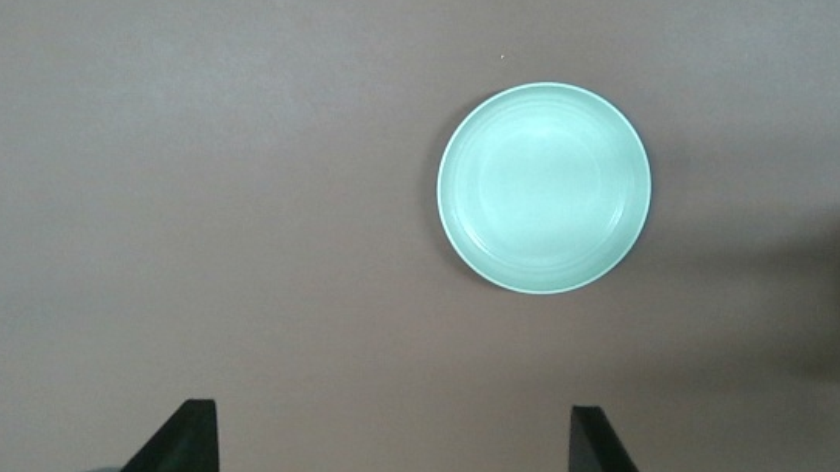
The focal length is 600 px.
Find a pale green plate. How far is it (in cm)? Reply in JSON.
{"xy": [545, 171], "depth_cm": 53.6}
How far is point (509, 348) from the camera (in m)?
0.56
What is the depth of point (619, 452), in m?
0.12
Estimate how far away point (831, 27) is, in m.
0.51
